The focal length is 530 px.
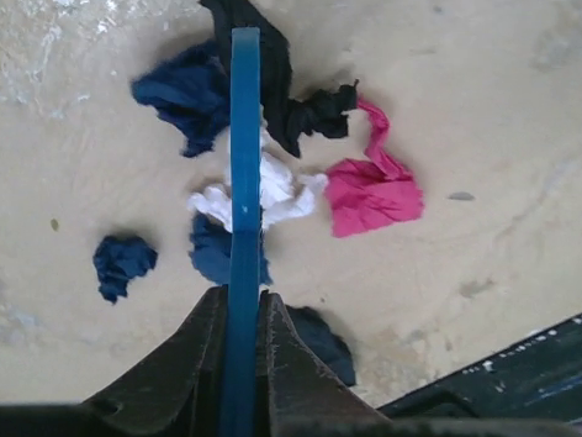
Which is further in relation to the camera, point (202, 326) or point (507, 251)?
point (507, 251)

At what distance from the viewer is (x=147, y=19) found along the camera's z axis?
0.770 feet

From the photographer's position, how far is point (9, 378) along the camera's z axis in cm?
41.2

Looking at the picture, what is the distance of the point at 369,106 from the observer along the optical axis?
258mm

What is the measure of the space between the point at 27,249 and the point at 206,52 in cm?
18.0

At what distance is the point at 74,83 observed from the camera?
25.4cm

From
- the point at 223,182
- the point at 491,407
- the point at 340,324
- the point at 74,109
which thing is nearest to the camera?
the point at 74,109

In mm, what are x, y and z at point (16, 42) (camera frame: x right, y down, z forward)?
(-128, -82, 240)

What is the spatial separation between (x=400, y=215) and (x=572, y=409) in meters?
0.26

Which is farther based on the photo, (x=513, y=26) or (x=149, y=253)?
(x=149, y=253)

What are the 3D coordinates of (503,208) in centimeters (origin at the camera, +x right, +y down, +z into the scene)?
(12.1, -0.6, 30.5)

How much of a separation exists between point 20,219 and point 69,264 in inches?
1.68

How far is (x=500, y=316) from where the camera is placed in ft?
1.20

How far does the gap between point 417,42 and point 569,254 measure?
175mm

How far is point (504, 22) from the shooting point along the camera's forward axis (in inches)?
9.37

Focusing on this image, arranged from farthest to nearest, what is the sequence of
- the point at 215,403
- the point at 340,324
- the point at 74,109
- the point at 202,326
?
the point at 340,324, the point at 74,109, the point at 202,326, the point at 215,403

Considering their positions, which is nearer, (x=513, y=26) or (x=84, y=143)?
(x=513, y=26)

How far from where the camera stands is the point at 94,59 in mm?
247

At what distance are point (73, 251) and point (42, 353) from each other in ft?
0.38

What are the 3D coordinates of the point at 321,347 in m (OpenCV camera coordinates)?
(0.020, 0.087, 0.359)

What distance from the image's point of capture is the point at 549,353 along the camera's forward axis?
0.39m

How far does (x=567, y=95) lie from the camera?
0.856 feet

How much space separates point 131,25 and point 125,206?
0.350 ft
